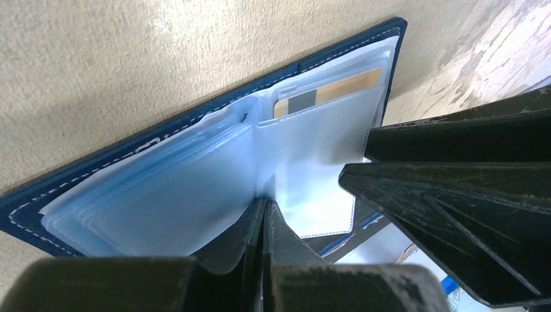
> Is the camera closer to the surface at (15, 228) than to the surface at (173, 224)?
yes
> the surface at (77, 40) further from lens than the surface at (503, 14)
no
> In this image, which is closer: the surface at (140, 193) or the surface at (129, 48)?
the surface at (129, 48)
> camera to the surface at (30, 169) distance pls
75 mm
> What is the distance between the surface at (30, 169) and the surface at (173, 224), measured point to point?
52 mm
